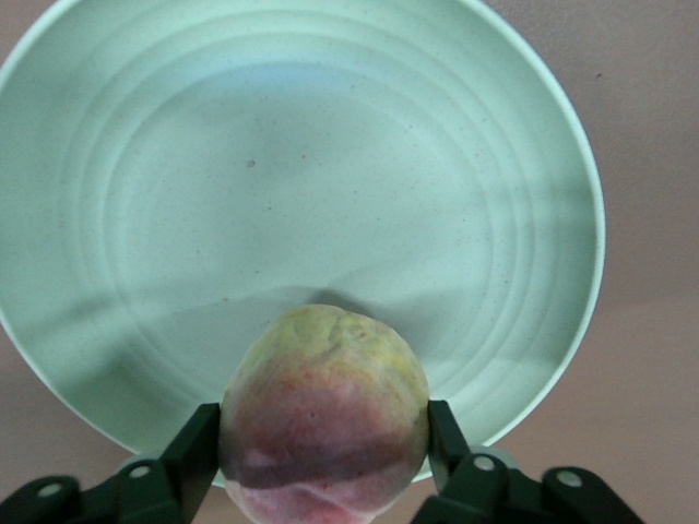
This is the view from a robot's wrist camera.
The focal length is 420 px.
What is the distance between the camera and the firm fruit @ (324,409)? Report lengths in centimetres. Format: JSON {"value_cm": 12.5}
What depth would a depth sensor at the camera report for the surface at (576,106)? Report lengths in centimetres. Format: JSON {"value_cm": 15.6}
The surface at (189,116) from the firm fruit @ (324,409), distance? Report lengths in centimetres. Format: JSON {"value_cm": 11.3}
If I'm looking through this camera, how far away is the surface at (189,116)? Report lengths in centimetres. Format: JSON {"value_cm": 15.3}
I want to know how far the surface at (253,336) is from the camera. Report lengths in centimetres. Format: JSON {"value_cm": 19.6}
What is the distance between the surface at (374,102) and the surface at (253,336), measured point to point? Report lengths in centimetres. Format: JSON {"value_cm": 11.5}
